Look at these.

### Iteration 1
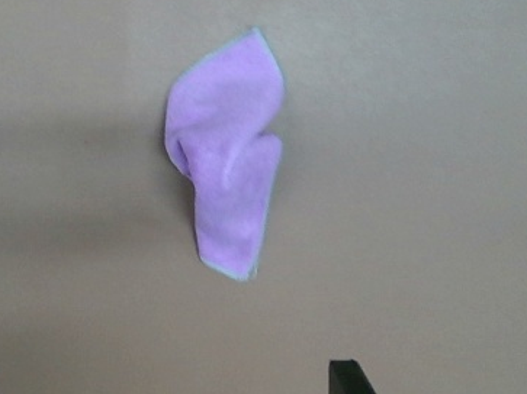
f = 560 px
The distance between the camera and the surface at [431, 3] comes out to 51.8 cm.
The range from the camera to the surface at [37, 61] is 48.8 cm.
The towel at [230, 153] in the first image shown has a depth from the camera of 44.7 cm.
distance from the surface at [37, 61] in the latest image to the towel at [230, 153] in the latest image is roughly 20.4 cm

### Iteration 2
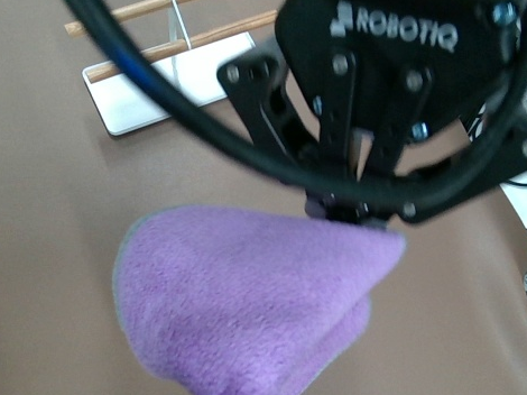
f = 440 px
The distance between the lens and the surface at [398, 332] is 53.5 cm.
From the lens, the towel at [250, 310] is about 13.3 cm away.
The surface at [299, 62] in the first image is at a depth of 51.6 cm.
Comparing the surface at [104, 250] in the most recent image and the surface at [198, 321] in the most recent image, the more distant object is the surface at [104, 250] in the most recent image.
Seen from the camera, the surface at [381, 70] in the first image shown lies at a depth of 52.6 cm.
